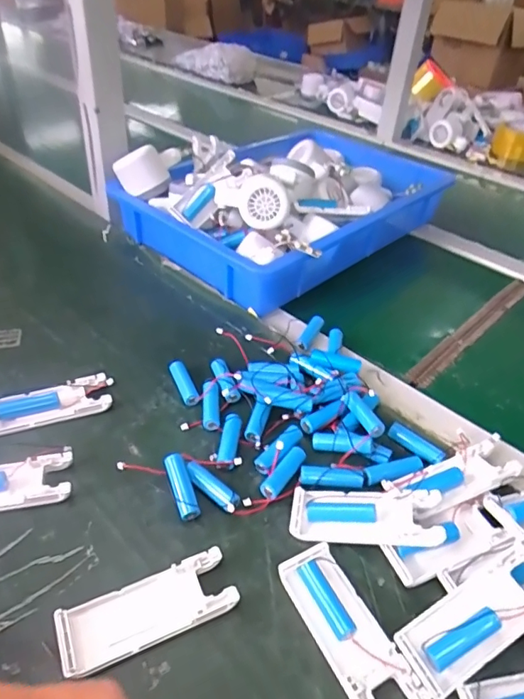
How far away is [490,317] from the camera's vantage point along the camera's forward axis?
597 mm

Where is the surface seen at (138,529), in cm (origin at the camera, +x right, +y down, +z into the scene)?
(-8.8, 12.8, 35.9)

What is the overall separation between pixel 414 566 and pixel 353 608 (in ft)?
0.19

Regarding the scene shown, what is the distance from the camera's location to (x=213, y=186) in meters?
0.56

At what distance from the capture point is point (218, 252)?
1.713 feet

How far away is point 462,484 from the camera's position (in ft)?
1.29

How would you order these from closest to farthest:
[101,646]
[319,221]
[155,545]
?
[101,646]
[155,545]
[319,221]

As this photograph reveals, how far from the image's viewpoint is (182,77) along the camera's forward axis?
55.07 inches

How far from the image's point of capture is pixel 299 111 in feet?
4.20

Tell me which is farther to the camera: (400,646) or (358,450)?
(358,450)

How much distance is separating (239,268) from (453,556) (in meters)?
0.32

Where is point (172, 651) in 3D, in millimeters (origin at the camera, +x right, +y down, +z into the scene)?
(-54, 183, 305)

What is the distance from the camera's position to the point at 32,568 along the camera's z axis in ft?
1.10

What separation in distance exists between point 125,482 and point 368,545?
0.19 m

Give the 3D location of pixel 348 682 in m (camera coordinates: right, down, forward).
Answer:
(0.050, 0.191, 0.290)

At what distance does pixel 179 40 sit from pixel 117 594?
1.94 meters

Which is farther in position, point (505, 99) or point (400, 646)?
point (505, 99)

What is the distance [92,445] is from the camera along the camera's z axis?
0.41 meters

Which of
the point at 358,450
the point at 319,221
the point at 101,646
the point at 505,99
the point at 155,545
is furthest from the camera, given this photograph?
the point at 505,99

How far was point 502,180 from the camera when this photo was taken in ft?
3.27

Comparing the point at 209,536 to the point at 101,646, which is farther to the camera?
the point at 209,536

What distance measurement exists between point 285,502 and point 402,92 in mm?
973

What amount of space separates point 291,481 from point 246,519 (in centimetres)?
4.7
